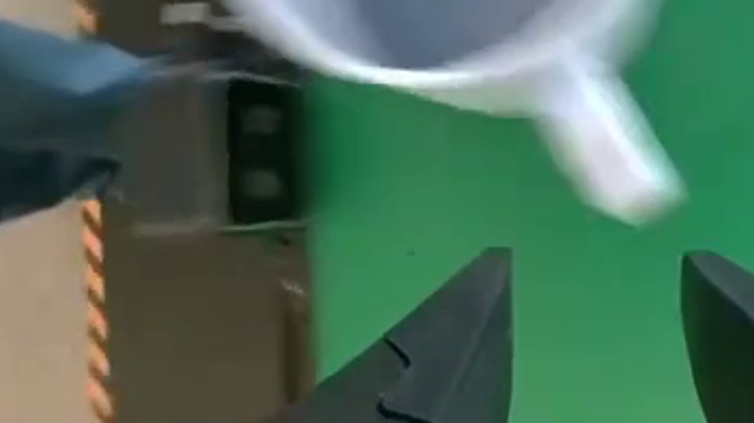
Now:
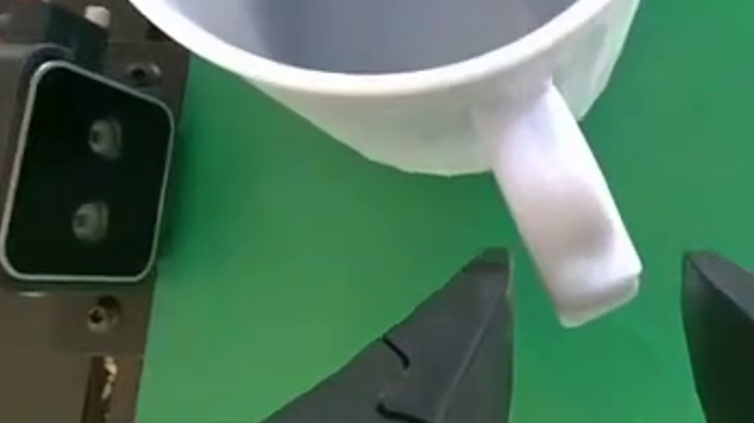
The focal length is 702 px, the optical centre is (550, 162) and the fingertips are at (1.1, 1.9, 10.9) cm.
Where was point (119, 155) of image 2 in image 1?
[273, 131]
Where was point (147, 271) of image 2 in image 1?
[303, 212]
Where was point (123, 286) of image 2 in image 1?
[292, 226]
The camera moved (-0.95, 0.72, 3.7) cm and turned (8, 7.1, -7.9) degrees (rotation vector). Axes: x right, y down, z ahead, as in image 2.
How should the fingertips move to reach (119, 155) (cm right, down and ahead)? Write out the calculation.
Same point in image 1: (273, 131)
Lens distortion: small
Without the rotation = (273, 131) rotated by (-8, -7.1, 7.9) degrees = (168, 184)
Parallax in x = 168 - 119 = 49 px
Pixels from centre = 168 - 550 = -382 px
Depth = (focal length × move right - pixels from centre × move ahead) / parallax = (702 × (-0.95) - (-382) × 3.7) / 49 = (-666.9 - (-1413.4)) / 49 = 746.5 / 49 = 15.2 cm
Right of the camera ≈ -9.5 cm
Down from the camera ≈ -0.2 cm
Offset = (right, down, depth) - fingertips = (-9.5, -0.2, 15.2) - (1.1, 1.9, 10.9) = (-10.6, -2.1, 4.3) cm
Between the fingers? no
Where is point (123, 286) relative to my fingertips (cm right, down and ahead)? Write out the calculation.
Same point in image 1: (292, 226)
Lens distortion: too large to triangulate
Estimated depth ≈ 15.7 cm
Right of the camera ≈ -9.7 cm
Down from the camera ≈ 2.8 cm
Offset = (right, down, depth) - fingertips = (-9.7, 2.8, 15.7) - (1.1, 1.9, 10.9) = (-10.8, 0.9, 4.8) cm
Between the fingers? no
